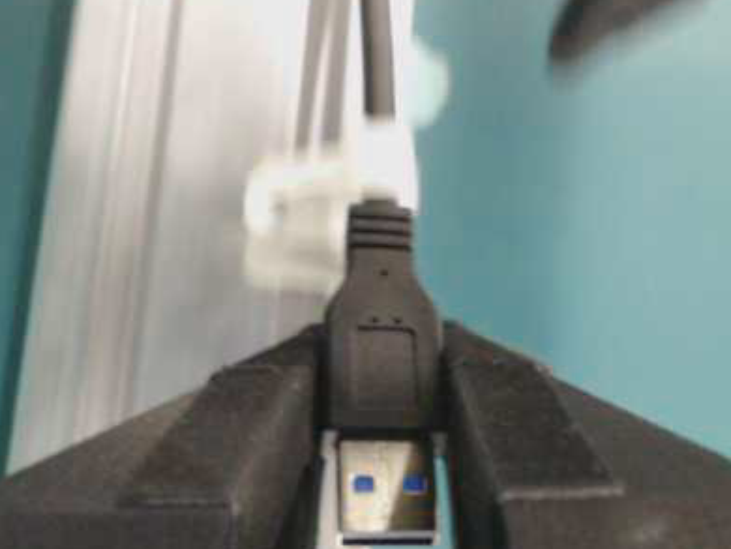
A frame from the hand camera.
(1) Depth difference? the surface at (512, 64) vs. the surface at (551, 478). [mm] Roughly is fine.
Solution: 158 millimetres
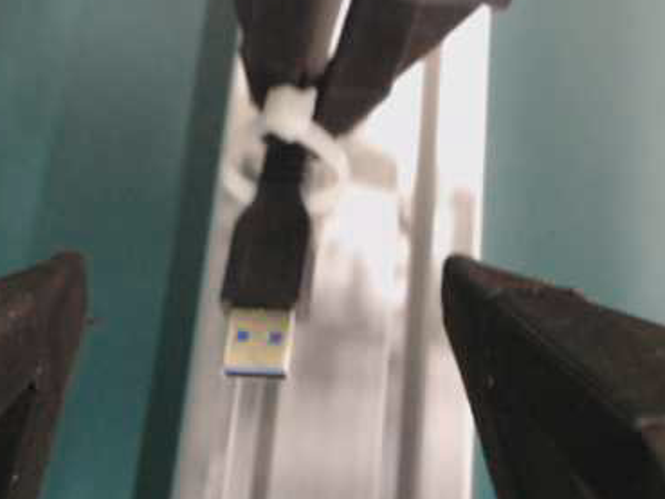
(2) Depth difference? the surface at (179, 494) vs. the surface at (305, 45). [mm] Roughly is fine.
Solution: 35 millimetres
